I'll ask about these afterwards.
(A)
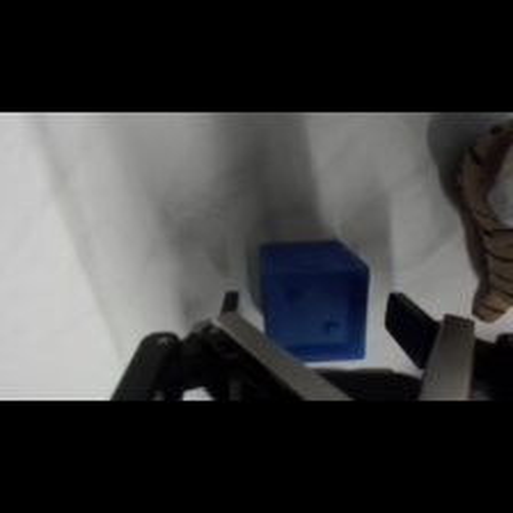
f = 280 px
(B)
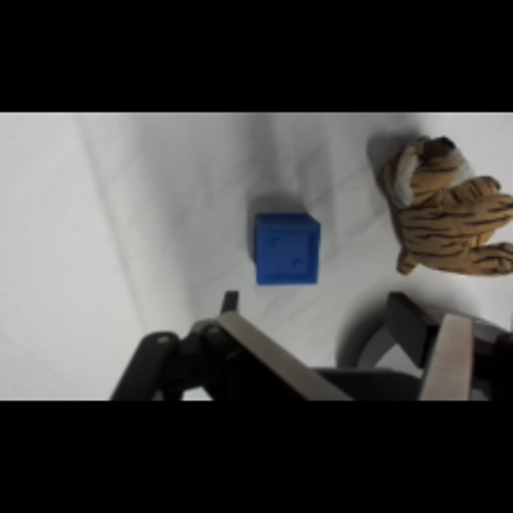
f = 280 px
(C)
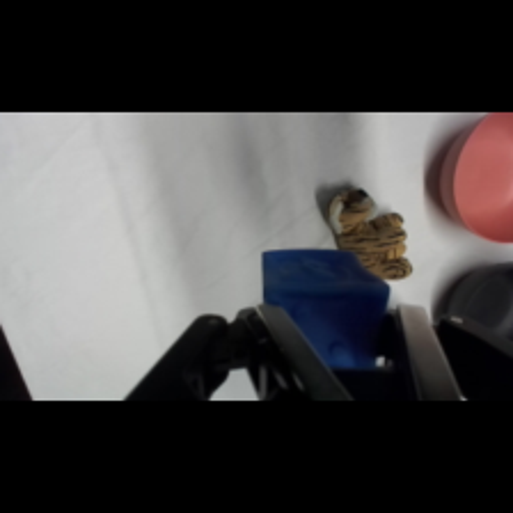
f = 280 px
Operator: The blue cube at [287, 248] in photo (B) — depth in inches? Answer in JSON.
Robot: {"estimate_in": 9.7}
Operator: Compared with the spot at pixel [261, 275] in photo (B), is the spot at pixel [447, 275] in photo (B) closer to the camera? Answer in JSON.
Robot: {"estimate": false}
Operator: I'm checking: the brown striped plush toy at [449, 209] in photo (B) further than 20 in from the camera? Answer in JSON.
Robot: {"estimate": false}
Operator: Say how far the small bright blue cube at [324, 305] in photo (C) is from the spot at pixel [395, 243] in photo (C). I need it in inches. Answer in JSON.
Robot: {"estimate_in": 10.5}
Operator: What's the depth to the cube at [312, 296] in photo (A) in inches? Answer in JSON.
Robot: {"estimate_in": 5.8}
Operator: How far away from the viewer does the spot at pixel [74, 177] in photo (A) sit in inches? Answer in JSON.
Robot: {"estimate_in": 6.8}
